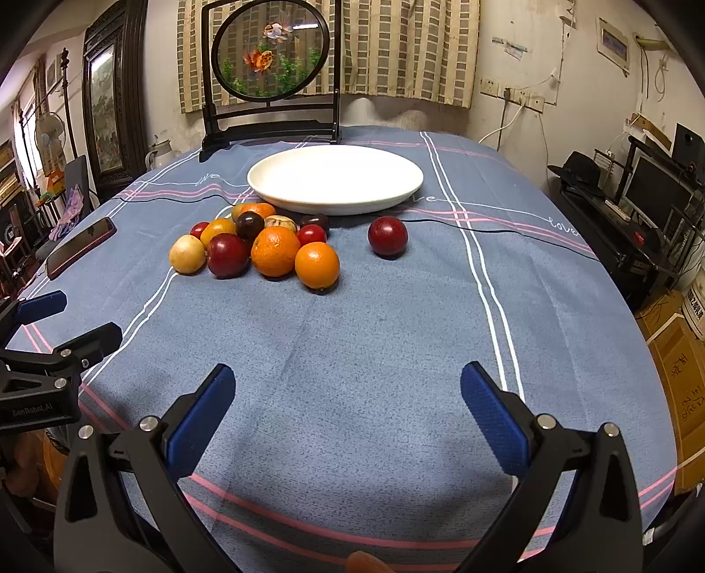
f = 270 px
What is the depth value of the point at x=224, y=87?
48.4 cm

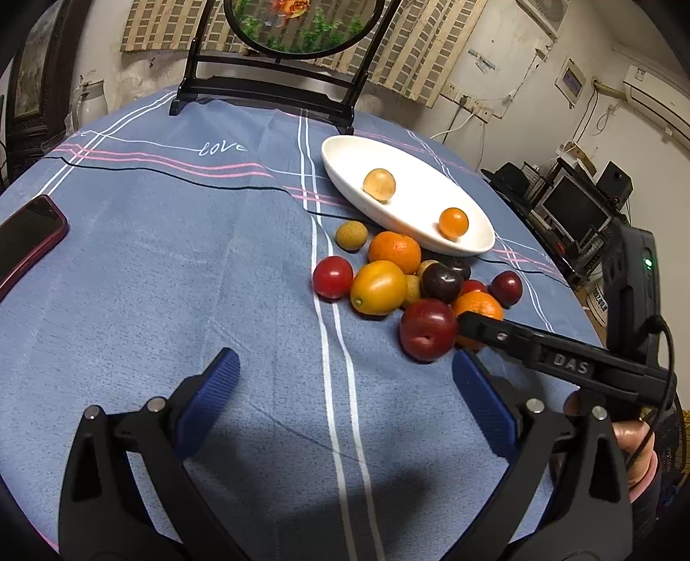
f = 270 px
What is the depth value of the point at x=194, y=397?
7.0 cm

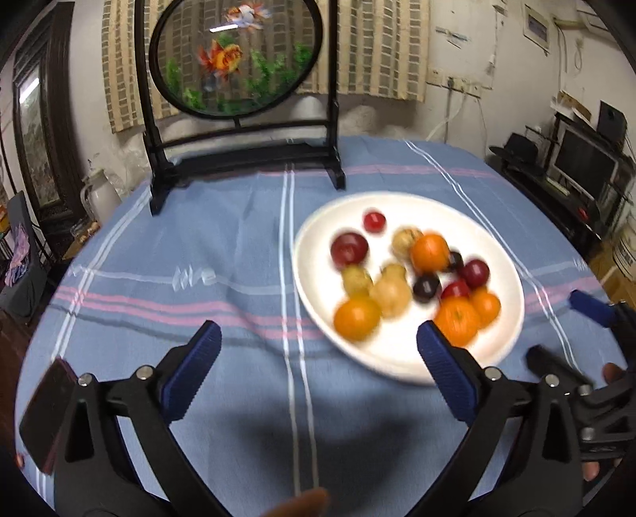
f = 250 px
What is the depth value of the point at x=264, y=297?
23.5 cm

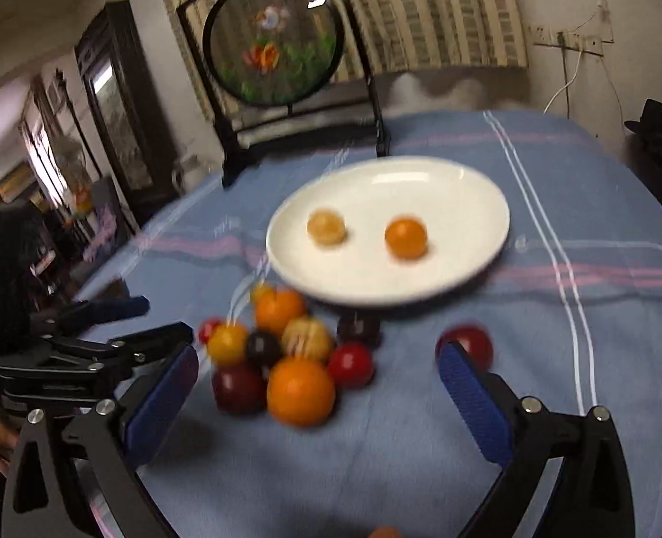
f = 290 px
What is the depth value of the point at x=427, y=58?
76.6 cm

